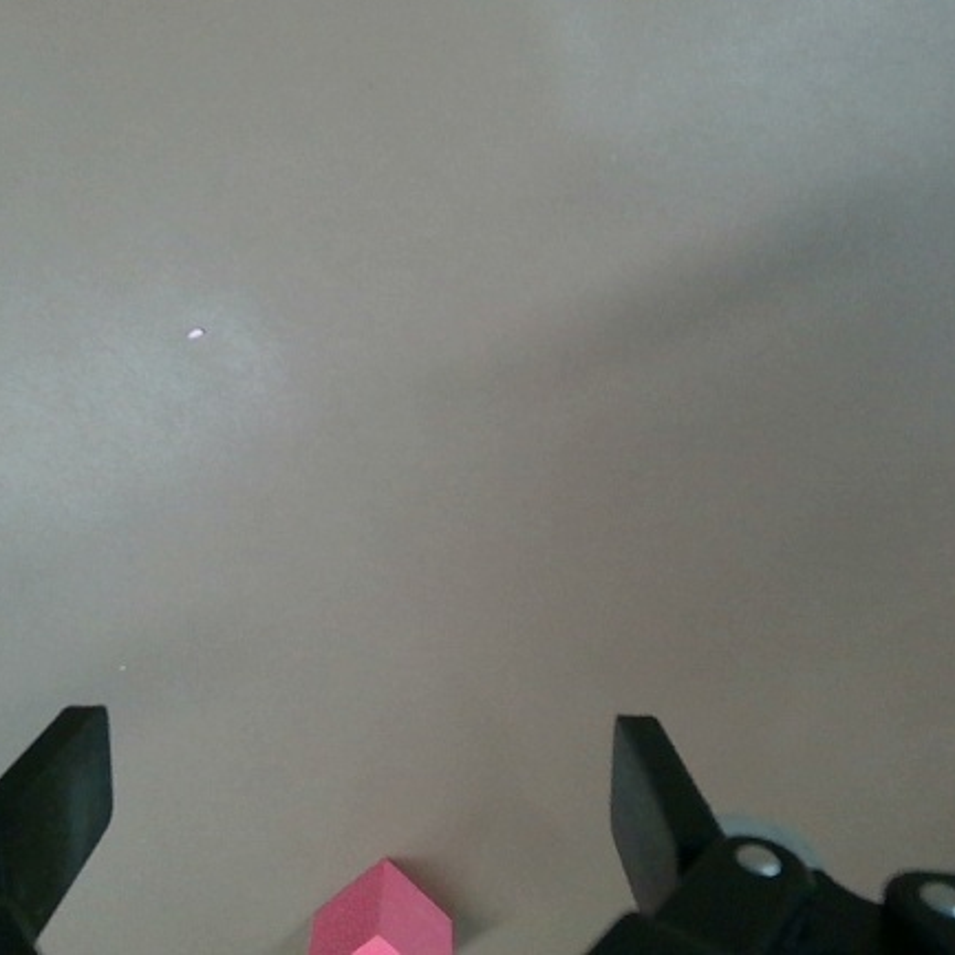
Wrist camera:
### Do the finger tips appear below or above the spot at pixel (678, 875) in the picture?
Above

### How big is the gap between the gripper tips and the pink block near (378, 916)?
Roughly 0.37 m

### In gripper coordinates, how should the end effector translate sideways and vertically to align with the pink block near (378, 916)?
Left 0.01 m, down 0.23 m

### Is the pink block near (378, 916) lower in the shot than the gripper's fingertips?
Yes

